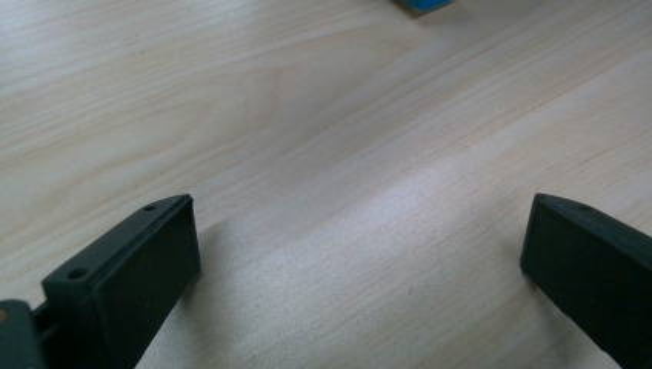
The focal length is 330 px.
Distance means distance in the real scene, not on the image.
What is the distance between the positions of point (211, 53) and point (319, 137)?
6.2 cm

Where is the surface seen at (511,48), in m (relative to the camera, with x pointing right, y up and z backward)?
(0.078, 0.058, -0.140)

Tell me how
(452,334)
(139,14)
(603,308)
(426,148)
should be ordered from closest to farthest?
(603,308) < (452,334) < (426,148) < (139,14)

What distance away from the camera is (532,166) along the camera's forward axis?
0.114m

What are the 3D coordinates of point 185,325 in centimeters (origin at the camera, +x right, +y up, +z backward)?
(-3.9, -3.9, -9.2)

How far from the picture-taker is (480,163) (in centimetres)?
11.5

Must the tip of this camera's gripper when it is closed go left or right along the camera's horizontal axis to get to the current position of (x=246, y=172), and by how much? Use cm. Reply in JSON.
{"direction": "left", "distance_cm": 3.7}

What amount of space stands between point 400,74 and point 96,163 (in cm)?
11.7

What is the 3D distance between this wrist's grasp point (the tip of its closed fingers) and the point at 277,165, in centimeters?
3.0

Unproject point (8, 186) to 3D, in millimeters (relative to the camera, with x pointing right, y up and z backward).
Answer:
(-108, -1, -113)

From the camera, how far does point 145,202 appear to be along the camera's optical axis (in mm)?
109

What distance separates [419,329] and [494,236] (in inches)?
1.49

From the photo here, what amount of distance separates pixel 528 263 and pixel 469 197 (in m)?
0.027

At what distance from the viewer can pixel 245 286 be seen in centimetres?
9.6

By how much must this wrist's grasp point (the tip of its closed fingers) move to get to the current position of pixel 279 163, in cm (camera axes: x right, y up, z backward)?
(-2.6, 1.5, -0.1)

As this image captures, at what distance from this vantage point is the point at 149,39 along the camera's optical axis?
14.2cm

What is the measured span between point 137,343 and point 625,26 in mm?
212

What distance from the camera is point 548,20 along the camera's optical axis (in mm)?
148

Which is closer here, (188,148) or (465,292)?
(465,292)

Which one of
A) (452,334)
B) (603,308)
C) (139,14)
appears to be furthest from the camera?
(139,14)

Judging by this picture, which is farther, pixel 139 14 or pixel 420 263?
pixel 139 14

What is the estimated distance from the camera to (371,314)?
0.093m

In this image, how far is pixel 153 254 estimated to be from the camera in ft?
0.224

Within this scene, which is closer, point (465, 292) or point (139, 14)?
point (465, 292)

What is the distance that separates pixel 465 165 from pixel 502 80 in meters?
0.044

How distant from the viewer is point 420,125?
0.122 m

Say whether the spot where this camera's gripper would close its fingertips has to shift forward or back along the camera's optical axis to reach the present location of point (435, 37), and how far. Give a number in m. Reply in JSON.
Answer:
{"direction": "forward", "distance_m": 0.028}
